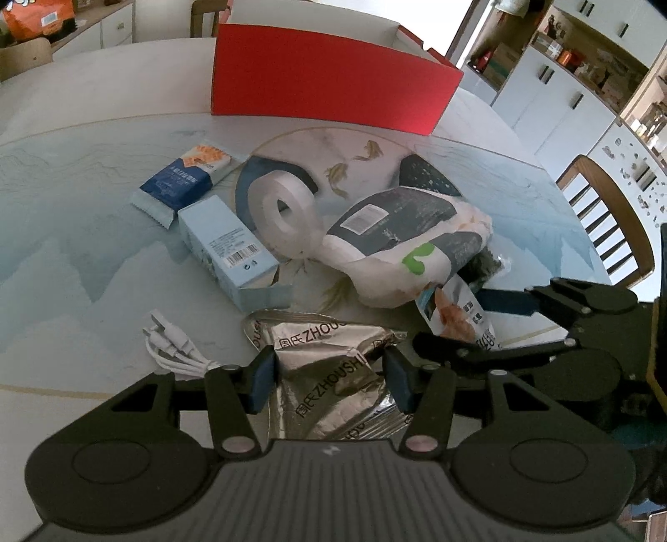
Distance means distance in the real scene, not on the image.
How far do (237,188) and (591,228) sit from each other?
1.063m

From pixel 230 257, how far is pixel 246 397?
0.100m

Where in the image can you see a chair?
(608, 220)

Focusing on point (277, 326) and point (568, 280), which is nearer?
point (277, 326)

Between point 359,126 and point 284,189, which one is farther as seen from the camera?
point 359,126

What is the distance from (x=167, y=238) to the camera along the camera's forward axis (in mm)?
203

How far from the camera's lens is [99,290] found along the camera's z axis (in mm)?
168

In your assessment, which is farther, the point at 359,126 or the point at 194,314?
the point at 359,126

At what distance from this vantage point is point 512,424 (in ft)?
0.194

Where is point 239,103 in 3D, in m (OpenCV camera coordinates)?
(-0.096, -0.186, 0.285)

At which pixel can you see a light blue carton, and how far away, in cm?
(231, 249), 17.5 cm

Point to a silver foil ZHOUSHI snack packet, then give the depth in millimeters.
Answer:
[329, 375], 136 millimeters

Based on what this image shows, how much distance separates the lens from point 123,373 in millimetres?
149

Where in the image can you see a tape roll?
[283, 212]

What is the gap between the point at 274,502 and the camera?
4.3 centimetres

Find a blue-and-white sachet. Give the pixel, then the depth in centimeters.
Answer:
(183, 183), 21.3 centimeters

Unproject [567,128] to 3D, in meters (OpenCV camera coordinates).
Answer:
(1.661, -1.047, 1.514)

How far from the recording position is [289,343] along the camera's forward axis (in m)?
0.147

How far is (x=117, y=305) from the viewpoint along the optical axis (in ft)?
0.550

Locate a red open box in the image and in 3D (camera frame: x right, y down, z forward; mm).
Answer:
[329,87], at (-1, -205, 291)

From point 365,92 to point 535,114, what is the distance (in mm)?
2350

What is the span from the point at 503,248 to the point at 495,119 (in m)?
0.421

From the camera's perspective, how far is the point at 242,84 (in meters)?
0.265
